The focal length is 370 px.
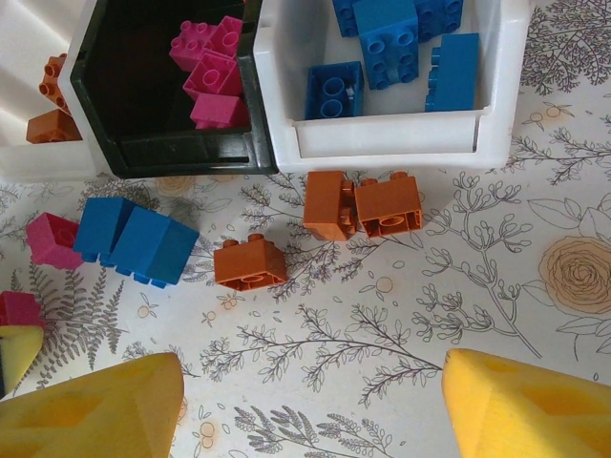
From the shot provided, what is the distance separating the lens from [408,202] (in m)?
0.186

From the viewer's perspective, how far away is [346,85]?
233 mm

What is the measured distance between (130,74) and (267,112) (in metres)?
0.122

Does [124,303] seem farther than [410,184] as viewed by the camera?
Yes

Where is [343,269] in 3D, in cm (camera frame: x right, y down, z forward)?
(2.0, 2.4, 21.7)

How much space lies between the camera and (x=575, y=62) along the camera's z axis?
21.5 cm

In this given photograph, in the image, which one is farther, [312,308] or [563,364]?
[312,308]

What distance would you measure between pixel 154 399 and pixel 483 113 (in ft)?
0.568

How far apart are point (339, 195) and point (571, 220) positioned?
120mm

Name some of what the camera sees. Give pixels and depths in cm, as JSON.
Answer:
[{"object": "black tray", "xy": [182, 154], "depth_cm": 23.1}]

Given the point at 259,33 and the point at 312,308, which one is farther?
the point at 312,308

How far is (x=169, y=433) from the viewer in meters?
0.087

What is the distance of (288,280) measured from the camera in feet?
0.740

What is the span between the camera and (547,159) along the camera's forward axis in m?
0.202

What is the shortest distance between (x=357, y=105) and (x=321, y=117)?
0.077 feet

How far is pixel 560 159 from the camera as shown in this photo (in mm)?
200

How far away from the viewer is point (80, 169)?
0.259 m

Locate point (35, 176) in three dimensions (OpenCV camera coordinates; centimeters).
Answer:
(-20.4, -3.9, 27.5)
